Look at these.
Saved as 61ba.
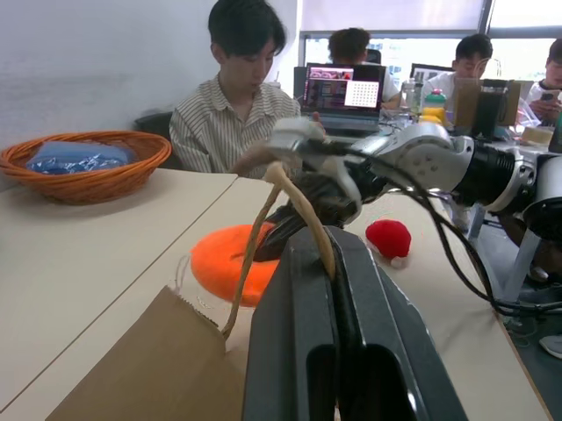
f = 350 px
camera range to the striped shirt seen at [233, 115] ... 956 millimeters.
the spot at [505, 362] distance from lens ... 321 millimeters.
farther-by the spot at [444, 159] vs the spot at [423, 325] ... 255 millimeters.
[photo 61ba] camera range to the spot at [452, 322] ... 369 millimeters.
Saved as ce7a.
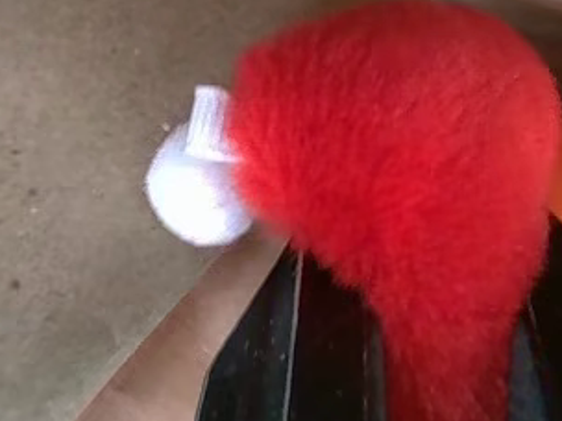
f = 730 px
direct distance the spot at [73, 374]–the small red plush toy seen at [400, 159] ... 42 millimeters.
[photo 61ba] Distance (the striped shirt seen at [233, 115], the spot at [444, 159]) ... 733 millimeters.
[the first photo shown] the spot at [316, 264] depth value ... 72 millimeters.
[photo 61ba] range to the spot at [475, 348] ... 338 millimeters.
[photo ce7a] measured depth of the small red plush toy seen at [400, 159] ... 65 millimeters.
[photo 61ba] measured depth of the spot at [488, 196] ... 325 millimeters.
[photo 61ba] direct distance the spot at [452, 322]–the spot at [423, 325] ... 359 millimeters.
